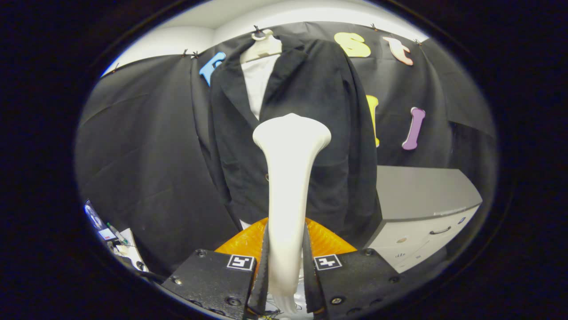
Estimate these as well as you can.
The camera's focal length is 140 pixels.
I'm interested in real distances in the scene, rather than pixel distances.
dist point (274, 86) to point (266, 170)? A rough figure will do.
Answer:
21 centimeters
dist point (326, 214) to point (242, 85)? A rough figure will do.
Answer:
42 centimeters
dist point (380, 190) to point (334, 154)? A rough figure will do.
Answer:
20 centimeters
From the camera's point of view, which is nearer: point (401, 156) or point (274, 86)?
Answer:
Point (274, 86)
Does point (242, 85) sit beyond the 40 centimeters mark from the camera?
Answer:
No
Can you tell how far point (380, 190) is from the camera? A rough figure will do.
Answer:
33 centimeters
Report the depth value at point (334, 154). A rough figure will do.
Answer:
28 centimeters
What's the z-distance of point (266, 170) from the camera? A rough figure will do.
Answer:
33 centimeters
